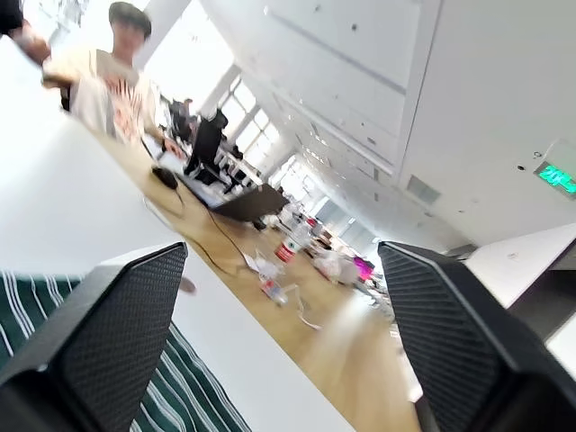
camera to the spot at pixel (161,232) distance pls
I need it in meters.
0.578m or so.
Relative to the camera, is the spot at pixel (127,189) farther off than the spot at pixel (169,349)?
yes
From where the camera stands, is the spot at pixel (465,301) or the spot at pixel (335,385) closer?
The spot at pixel (465,301) is the nearer one.
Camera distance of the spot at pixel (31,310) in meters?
It's about 0.256m away.
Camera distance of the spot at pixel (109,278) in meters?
The depth is 0.066m.
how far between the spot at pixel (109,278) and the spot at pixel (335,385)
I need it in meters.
My estimate is 0.582m.
